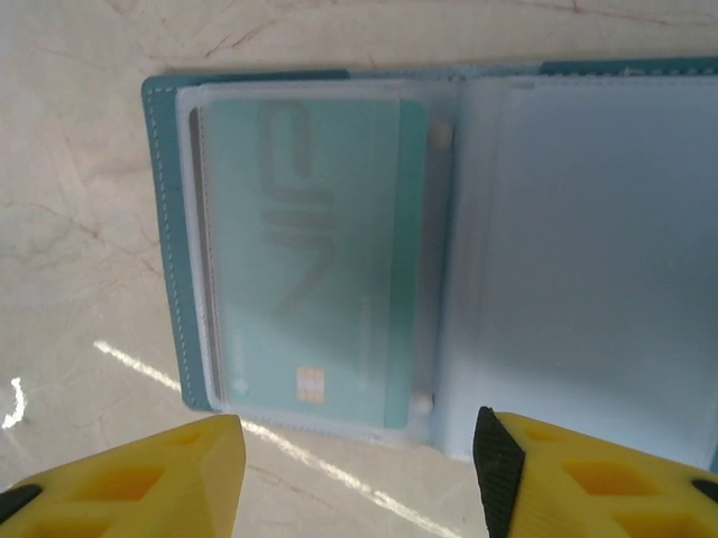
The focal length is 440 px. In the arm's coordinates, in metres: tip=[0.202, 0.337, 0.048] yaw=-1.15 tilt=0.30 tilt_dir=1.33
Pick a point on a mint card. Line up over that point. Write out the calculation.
Mint card: pixel (315, 258)
Spot straight below the gripper: (385, 371)
Error right in the picture ≈ -0.018 m
Error up in the picture ≈ 0.031 m
Picture right, in the arm's axes = (cos(yaw), sin(yaw)) = (cos(-1.15), sin(-1.15)) = (0.408, -0.913)
Picture up, in the arm's axes = (-sin(yaw), cos(yaw)) = (0.913, 0.408)
Move = error right × picture right + error up × picture up = -0.018 × (0.408, -0.913) + 0.031 × (0.913, 0.408) = (0.021, 0.029) m
New position = tip + move = (0.202, 0.337) + (0.021, 0.029) = (0.223, 0.366) m
Distance to move = √(0.021² + 0.029²) = 0.036 m
Lined up already (within 0.02 m)? 0.036 ≥ 0.02, so no
